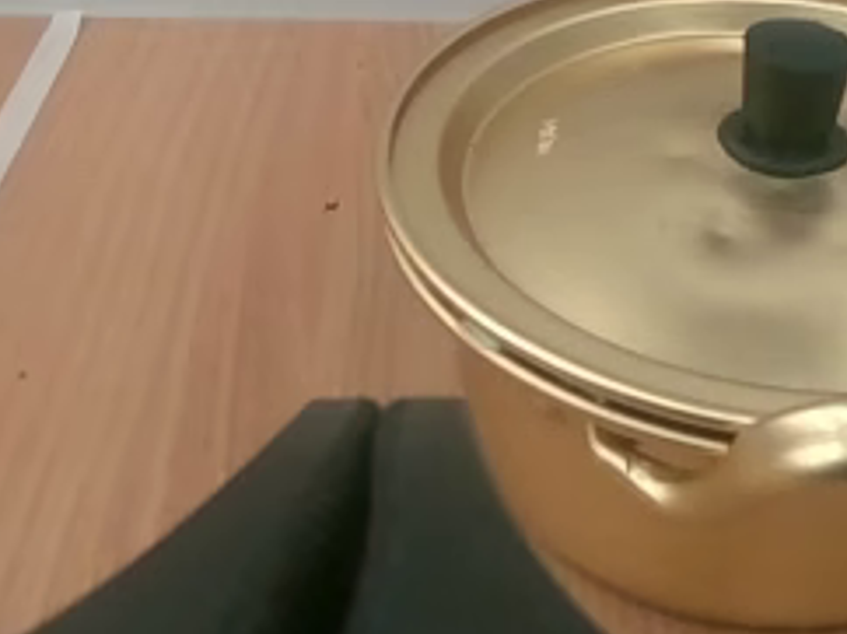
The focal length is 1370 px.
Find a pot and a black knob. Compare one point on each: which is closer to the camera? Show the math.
Pot: at (789, 373), depth ≈ 23.7 cm
Black knob: at (789, 92), depth ≈ 27.1 cm
Depths: 23.7 < 27.1
Closer to the camera: pot
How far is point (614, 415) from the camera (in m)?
0.228
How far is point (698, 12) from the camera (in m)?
0.349
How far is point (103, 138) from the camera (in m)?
0.423
